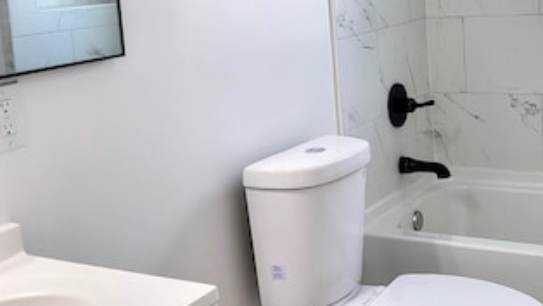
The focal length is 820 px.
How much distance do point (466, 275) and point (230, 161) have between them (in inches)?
36.8

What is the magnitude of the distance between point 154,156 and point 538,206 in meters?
1.74

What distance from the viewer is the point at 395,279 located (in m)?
2.68

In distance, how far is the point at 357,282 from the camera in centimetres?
243

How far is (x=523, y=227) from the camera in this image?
322cm

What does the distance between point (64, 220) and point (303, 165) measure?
0.67 metres

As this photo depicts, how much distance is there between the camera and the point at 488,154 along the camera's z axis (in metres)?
3.35

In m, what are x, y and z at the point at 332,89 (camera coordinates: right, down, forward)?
(0.21, -0.22, 2.77)

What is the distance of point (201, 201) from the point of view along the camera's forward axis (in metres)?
2.22

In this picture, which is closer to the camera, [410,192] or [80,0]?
[80,0]

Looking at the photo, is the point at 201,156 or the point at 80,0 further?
the point at 201,156

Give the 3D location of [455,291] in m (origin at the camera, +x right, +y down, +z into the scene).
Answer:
(0.52, 0.39, 2.31)

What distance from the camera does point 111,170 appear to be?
1.94 metres

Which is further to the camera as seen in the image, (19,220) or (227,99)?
(227,99)

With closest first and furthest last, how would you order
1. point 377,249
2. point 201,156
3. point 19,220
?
point 19,220 → point 201,156 → point 377,249

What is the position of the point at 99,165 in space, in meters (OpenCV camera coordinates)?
(-0.38, 0.03, 1.91)

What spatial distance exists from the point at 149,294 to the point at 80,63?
61 cm

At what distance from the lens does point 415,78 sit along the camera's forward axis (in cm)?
331

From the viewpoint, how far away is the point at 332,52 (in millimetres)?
2752

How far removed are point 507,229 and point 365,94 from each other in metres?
0.85

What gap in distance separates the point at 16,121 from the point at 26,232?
0.75 feet

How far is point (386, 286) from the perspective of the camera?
264cm

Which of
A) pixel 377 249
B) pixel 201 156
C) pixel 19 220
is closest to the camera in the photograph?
pixel 19 220
